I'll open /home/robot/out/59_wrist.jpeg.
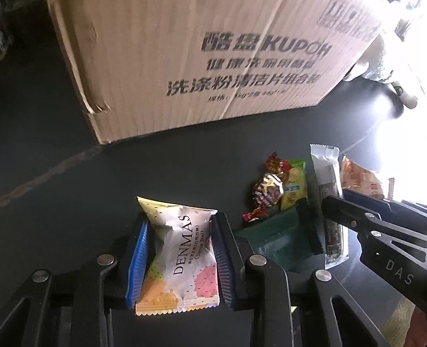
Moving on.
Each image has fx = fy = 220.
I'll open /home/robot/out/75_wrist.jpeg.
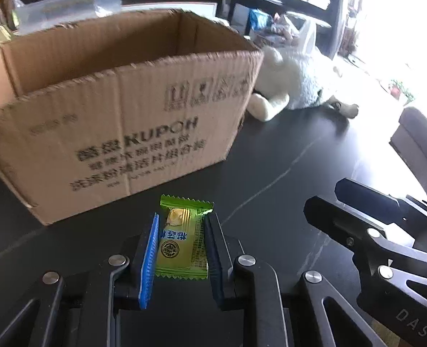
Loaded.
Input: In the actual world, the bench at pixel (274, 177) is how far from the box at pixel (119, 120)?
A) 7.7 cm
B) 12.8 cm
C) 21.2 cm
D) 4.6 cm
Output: C) 21.2 cm
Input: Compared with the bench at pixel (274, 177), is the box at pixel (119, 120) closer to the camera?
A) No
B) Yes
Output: B) Yes
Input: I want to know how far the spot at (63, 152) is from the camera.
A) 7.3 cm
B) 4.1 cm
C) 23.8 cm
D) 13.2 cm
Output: D) 13.2 cm
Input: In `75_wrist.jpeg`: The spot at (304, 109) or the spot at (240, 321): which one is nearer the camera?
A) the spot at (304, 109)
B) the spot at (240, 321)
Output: B) the spot at (240, 321)
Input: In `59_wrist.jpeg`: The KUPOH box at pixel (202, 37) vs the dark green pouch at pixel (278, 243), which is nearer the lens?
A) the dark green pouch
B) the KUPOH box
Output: B) the KUPOH box
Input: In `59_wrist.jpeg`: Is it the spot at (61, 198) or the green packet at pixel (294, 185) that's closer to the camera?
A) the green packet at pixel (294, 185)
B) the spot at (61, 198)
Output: B) the spot at (61, 198)
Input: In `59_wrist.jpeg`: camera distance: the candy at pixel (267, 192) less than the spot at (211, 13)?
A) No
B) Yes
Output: A) No
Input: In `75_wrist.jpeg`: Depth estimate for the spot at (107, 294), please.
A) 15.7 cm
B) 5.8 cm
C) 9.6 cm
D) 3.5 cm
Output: B) 5.8 cm
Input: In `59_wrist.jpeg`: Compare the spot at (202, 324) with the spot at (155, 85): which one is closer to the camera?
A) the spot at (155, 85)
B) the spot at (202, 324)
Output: A) the spot at (155, 85)
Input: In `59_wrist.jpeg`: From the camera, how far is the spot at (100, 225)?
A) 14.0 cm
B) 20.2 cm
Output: A) 14.0 cm
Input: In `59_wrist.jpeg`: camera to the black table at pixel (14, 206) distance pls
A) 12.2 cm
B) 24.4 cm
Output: A) 12.2 cm
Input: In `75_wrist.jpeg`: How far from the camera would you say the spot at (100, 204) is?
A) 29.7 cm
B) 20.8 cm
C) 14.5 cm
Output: B) 20.8 cm
